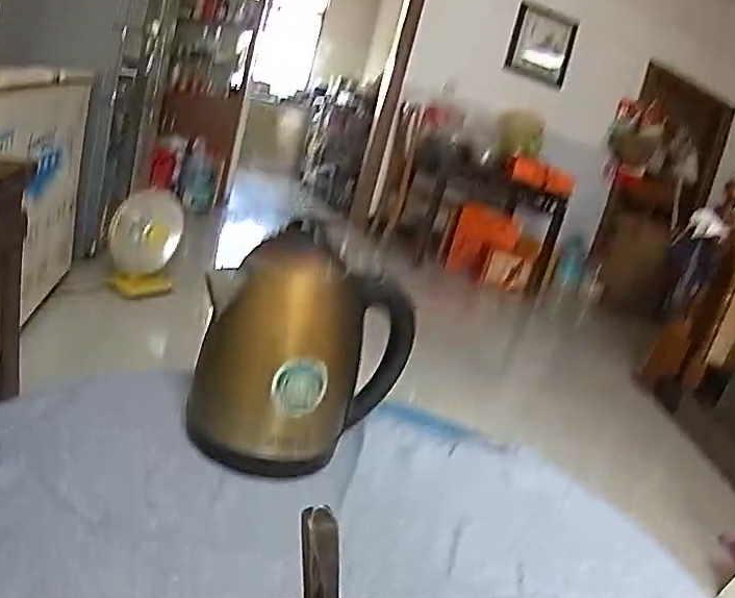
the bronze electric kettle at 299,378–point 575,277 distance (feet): 15
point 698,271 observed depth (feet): 10
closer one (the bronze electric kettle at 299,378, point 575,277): bronze electric kettle at 299,378
